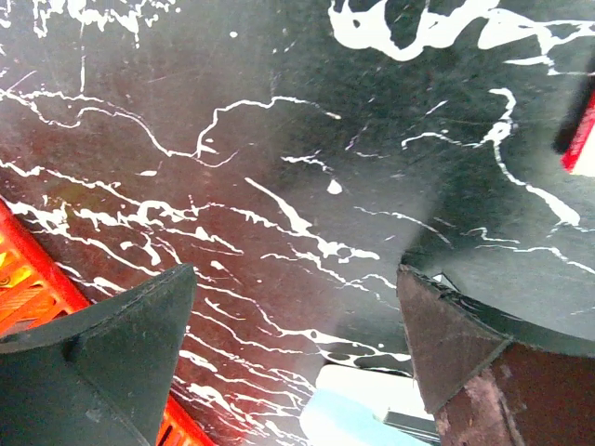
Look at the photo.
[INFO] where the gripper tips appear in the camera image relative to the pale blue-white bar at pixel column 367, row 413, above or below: above
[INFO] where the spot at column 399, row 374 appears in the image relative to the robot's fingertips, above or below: below
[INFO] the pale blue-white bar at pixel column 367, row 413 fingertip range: 9 cm
